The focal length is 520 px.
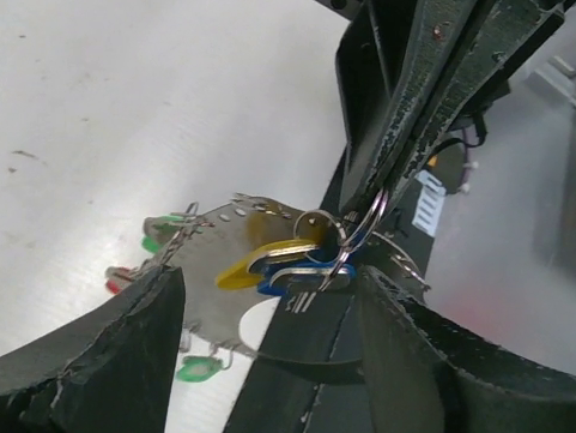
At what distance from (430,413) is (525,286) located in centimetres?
57.2

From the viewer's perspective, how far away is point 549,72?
771mm

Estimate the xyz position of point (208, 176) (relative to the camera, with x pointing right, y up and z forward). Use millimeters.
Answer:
(-69, 35, 453)

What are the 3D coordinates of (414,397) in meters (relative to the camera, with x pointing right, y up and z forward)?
(0.022, -0.031, 0.089)

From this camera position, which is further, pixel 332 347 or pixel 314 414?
pixel 332 347

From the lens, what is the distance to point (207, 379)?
0.39 meters

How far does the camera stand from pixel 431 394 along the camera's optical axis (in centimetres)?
7.9

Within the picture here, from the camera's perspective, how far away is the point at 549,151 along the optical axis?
0.71 metres

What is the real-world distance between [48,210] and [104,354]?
33.4 centimetres

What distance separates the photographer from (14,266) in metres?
0.36

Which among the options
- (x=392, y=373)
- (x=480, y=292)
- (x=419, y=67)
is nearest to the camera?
(x=392, y=373)

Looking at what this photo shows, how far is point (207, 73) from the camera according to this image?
0.49 meters

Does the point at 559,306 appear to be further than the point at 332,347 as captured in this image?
Yes

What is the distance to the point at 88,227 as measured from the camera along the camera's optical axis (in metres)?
0.39

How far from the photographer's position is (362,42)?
0.631ft

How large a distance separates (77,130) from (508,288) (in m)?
0.47

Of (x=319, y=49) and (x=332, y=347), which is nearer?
(x=332, y=347)

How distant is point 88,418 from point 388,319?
2.42 inches

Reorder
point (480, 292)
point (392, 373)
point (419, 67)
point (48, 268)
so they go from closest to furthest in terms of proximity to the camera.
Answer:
point (392, 373), point (419, 67), point (48, 268), point (480, 292)

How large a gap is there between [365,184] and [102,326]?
0.09 m

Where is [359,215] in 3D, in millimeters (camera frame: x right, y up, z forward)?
(21, 0, 155)

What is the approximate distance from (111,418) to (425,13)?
128 mm

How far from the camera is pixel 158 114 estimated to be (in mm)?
452
